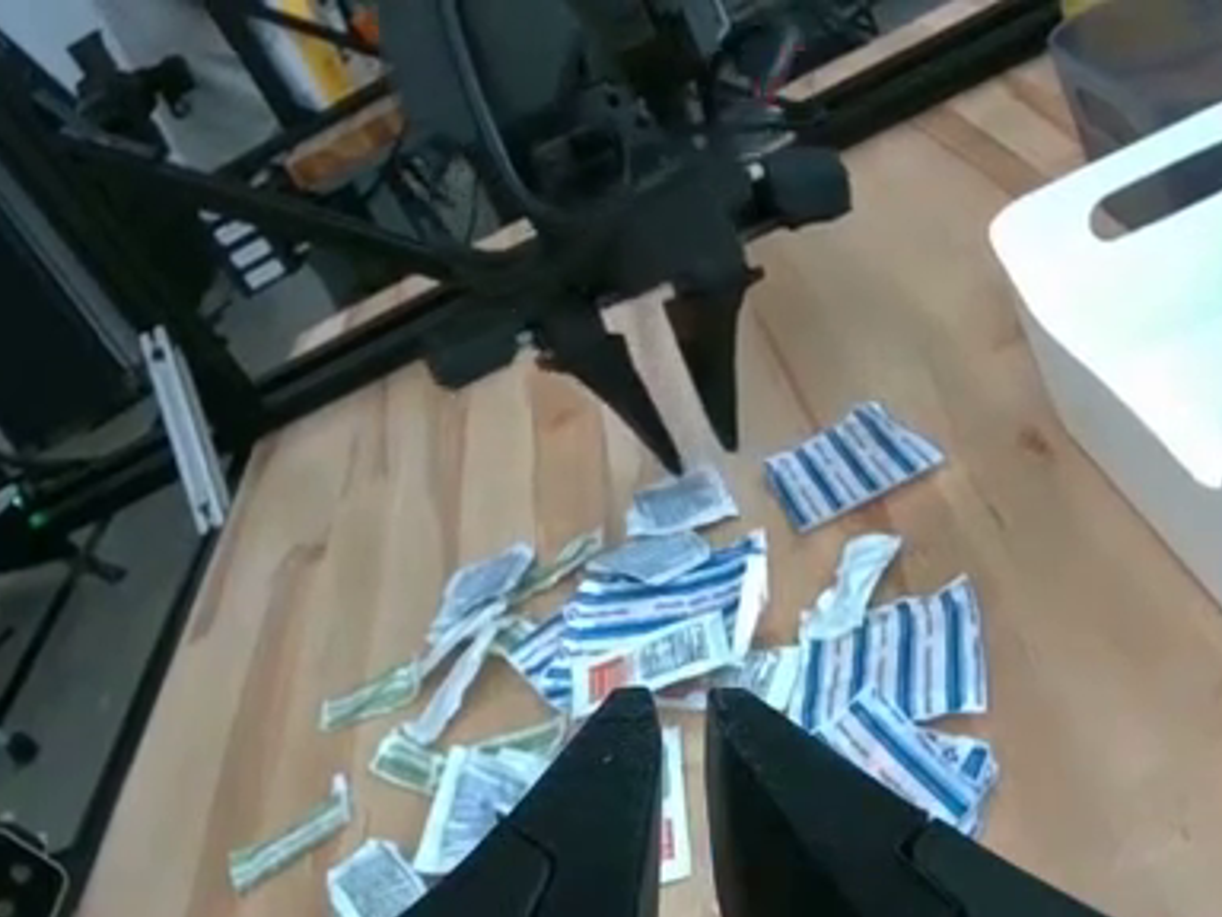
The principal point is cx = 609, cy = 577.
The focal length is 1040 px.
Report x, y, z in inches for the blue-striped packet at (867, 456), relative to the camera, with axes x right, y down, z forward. (4.4, -1.9, 17.0)
